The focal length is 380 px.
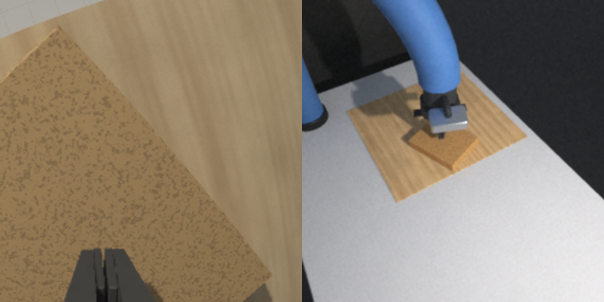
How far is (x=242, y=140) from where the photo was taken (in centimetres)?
15.4

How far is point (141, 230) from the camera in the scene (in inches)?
5.04

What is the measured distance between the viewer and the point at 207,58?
0.468 ft

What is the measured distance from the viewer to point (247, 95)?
15.0cm

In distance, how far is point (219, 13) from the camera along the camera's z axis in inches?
5.50

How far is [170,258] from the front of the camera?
0.133 metres
